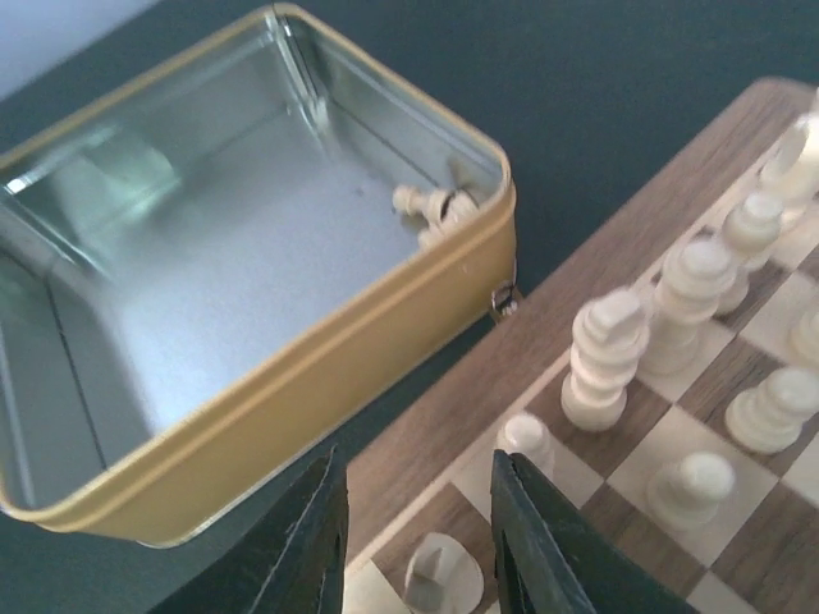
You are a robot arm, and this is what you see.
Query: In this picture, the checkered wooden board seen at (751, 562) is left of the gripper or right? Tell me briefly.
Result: The checkered wooden board? right.
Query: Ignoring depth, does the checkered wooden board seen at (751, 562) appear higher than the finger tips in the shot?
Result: No.
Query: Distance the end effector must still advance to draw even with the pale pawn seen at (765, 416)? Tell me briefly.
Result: About 2.8 cm.
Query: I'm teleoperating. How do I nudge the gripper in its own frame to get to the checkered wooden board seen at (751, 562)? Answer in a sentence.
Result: Move the gripper 8.1 cm to the right, 3.6 cm down and 1.1 cm forward.
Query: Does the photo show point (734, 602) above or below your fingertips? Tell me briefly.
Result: Point (734, 602) appears below the fingertips in the photo.
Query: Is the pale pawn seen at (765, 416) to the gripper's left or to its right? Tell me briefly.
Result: The answer is right.
